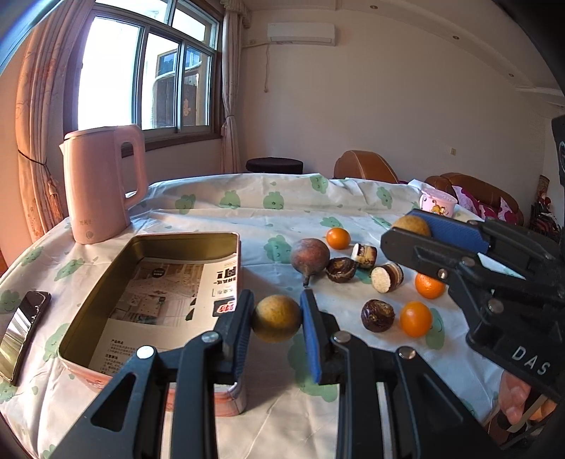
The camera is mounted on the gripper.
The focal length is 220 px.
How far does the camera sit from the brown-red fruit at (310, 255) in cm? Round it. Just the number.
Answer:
24
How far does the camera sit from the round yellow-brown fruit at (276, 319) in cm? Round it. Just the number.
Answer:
10
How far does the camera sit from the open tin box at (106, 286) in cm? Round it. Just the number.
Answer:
17
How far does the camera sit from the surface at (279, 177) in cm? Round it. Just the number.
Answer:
48
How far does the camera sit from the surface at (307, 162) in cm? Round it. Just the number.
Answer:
246
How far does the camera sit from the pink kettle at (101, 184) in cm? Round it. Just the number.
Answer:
28
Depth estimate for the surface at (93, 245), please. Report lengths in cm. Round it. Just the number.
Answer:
29
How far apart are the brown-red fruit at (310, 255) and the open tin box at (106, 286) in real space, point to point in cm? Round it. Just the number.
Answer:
23
